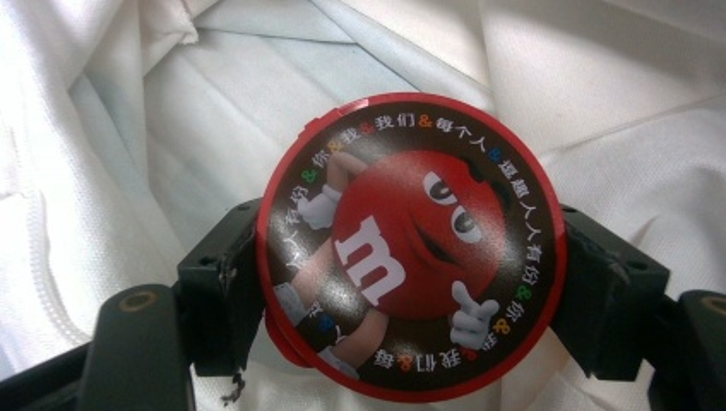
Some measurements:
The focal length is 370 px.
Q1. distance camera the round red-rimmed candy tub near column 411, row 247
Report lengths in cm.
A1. I'd estimate 8.0 centimeters.

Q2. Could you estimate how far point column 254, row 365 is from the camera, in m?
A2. Somewhere near 0.128 meters.

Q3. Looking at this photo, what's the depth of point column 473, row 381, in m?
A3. Depth: 0.076 meters.

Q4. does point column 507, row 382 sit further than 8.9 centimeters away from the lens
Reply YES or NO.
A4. YES

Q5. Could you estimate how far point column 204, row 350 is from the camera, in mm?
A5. It's 71 millimeters away.

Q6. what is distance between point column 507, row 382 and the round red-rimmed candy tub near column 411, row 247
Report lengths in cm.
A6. 8.5 centimeters or so.

